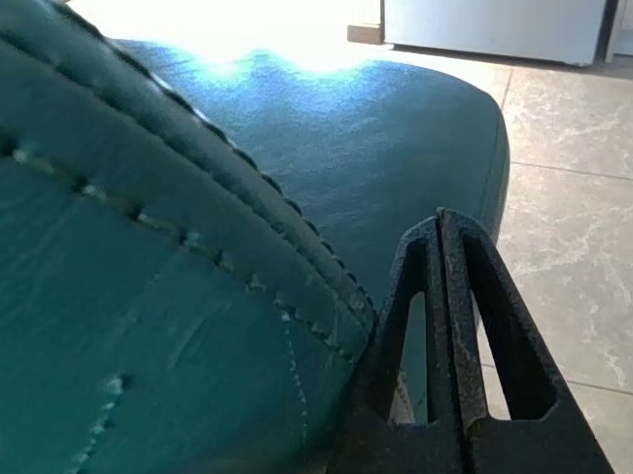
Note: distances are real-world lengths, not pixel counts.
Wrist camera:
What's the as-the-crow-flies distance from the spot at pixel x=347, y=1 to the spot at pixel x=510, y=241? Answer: Approx. 138 centimeters.
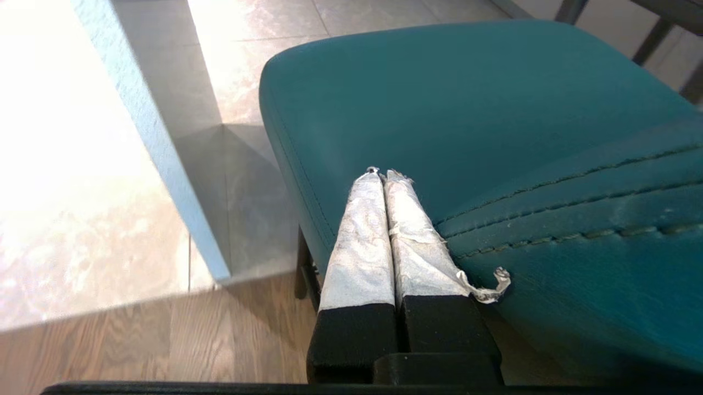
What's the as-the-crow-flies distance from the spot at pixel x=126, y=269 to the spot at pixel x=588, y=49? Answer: Approx. 101 centimeters.
